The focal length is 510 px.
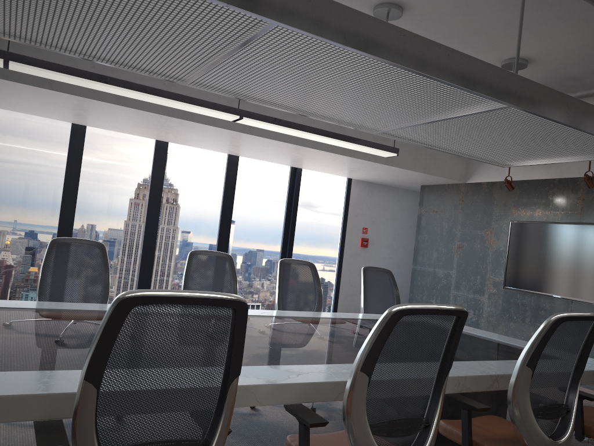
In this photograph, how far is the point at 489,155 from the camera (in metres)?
4.73

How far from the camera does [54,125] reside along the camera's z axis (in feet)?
22.7

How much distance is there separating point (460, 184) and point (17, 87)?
20.4 ft

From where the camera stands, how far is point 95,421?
1433 mm

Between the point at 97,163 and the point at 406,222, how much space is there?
18.6 feet

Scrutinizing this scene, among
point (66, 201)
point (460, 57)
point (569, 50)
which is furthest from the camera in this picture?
point (66, 201)

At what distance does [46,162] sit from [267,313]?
4521mm

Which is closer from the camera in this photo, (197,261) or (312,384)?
(312,384)

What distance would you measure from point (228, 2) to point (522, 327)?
6227mm

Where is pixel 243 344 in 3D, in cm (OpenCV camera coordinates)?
(-17, 38, 160)

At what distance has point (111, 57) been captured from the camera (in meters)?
3.13

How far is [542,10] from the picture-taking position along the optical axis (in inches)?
159

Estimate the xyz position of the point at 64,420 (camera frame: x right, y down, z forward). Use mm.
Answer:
(-1520, 1285, 3356)

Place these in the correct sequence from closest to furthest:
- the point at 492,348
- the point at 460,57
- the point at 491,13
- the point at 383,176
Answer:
the point at 460,57 → the point at 492,348 → the point at 491,13 → the point at 383,176

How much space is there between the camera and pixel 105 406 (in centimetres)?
150

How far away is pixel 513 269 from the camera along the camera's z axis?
6987mm

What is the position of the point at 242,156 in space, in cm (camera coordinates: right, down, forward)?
(-84, -103, 799)

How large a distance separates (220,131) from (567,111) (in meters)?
3.94

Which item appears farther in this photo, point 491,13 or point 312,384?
point 491,13

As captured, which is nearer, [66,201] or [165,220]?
[66,201]

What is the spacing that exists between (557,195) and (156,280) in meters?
5.68

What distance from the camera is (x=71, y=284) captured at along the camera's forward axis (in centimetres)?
370

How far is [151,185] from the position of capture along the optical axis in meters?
7.55
